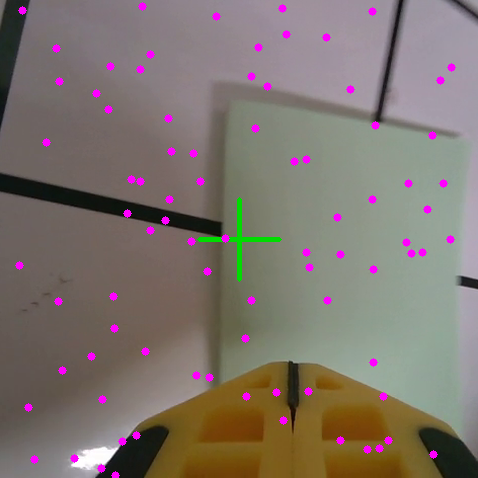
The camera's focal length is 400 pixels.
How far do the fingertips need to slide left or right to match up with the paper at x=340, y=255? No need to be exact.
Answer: 15 mm to the right
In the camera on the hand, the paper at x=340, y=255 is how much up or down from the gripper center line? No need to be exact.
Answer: 9 mm up
